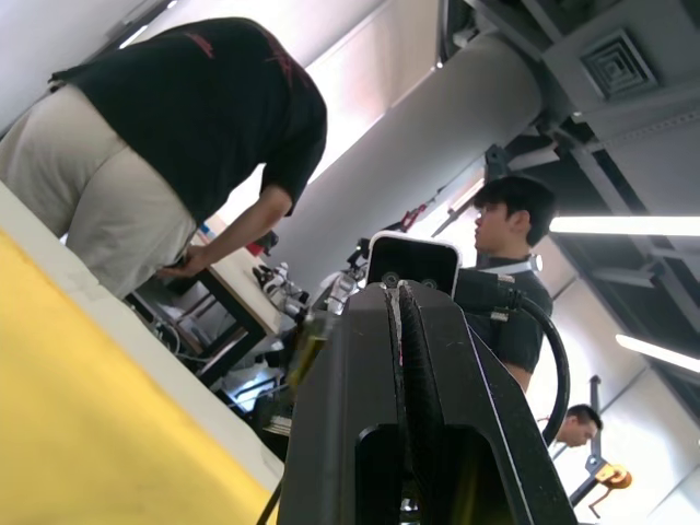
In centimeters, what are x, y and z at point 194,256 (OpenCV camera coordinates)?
(-44.8, -1.2, 125.8)

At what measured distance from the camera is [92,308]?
1.820 feet

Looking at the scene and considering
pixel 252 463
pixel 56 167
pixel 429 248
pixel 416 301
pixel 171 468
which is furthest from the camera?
pixel 56 167

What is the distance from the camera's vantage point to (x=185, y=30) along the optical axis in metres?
1.06

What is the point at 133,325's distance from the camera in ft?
2.02

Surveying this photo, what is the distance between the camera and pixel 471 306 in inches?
8.49

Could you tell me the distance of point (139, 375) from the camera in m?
0.51

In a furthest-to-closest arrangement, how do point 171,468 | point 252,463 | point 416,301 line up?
1. point 252,463
2. point 171,468
3. point 416,301

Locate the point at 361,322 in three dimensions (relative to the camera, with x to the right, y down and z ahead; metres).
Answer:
(0.002, 0.011, 0.074)

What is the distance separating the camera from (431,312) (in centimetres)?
7.9

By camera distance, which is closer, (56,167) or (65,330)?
(65,330)

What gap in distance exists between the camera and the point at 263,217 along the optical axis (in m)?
1.29

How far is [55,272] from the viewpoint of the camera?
0.56m

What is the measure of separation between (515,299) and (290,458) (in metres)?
0.18

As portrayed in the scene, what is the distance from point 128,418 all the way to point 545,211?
1.29 m

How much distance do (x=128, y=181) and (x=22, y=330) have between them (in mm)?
643

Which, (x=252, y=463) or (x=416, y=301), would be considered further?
(x=252, y=463)

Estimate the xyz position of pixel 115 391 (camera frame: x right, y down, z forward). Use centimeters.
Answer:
(-24.1, 13.5, 44.4)

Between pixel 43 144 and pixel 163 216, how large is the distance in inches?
11.11

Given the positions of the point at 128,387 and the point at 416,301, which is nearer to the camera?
the point at 416,301

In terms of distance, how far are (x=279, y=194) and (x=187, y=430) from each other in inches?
34.27

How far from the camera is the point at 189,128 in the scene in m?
1.02

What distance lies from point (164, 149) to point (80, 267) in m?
0.45
